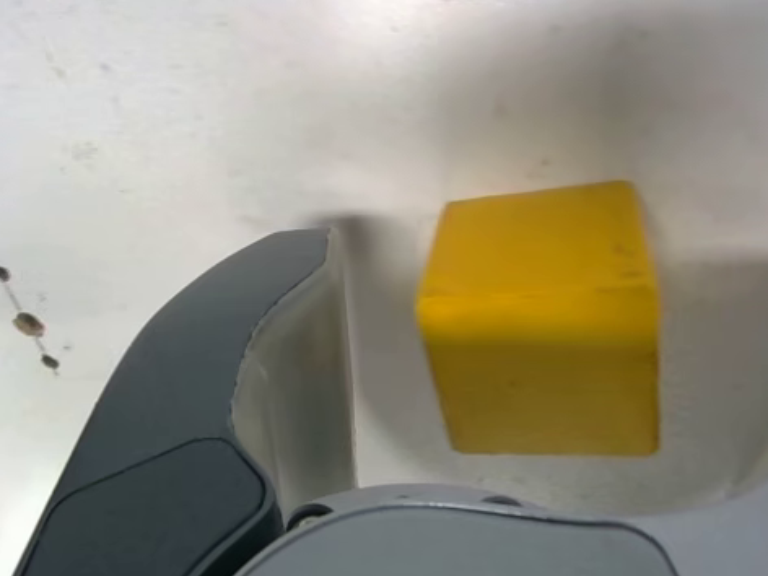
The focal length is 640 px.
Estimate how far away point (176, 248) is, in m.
0.176
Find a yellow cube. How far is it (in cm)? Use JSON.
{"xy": [539, 308], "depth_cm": 10.9}
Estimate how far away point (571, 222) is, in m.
0.124
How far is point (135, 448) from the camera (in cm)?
7.6
